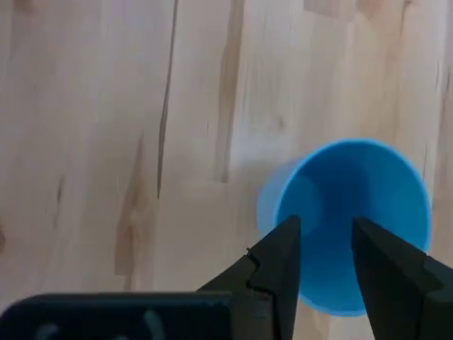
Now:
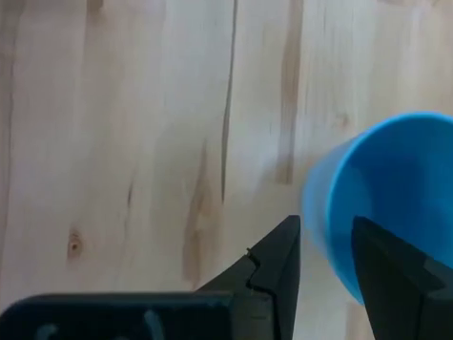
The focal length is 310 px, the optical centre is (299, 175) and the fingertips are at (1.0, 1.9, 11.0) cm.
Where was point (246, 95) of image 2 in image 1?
[184, 95]
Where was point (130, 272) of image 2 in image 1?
[58, 268]
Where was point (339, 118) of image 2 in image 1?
[275, 121]
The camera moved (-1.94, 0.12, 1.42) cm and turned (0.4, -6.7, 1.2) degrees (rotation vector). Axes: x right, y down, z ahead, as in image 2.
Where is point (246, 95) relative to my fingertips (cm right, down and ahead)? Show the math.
In image 1: (184, 95)
Lens distortion: small
With the camera's turn undone = (184, 95) rotated by (-0.4, 6.7, -1.2) degrees = (222, 102)
Parallax in x = 222 - 246 = -24 px
Pixels from centre = 222 - 299 = -77 px
Depth = (focal length * move right - pixels from centre * move ahead) / parallax = (310 * (-1.94) - (-77) * 1.42) / (-24) = (-601.4 - (-109.34)) / (-24) = -492.06 / (-24) = 20.5 cm
Right of the camera = (x - centre x) * depth / focal length = (246 - 299) * 20.5 / 310 = -3.5 cm
Down from the camera = (y - centre y) * depth / focal length = (95 - 175) * 20.5 / 310 = -5.3 cm
Offset = (right, down, depth) - fingertips = (-3.5, -5.3, 20.5) - (1.0, 1.9, 11.0) = (-4.5, -7.2, 9.5) cm
Between the fingers? no
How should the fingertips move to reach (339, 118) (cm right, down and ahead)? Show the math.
In image 1: (275, 121)
Lens distortion: small
With the camera's turn undone = (275, 121) rotated by (-0.4, 6.7, -1.2) degrees = (310, 123)
Parallax in x = 310 - 339 = -29 px
Pixels from centre = 310 - 299 = 11 px
Depth = (focal length * move right - pixels from centre * move ahead) / parallax = (310 * (-1.94) - 11 * 1.42) / (-29) = (-601.4 - 15.62) / (-29) = -617.02 / (-29) = 21.3 cm
Right of the camera = (x - centre x) * depth / focal length = (339 - 299) * 21.3 / 310 = 2.7 cm
Down from the camera = (y - centre y) * depth / focal length = (118 - 175) * 21.3 / 310 = -3.9 cm
Offset = (right, down, depth) - fingertips = (2.7, -3.9, 21.3) - (1.0, 1.9, 11.0) = (1.7, -5.8, 10.3) cm
Between the fingers? no
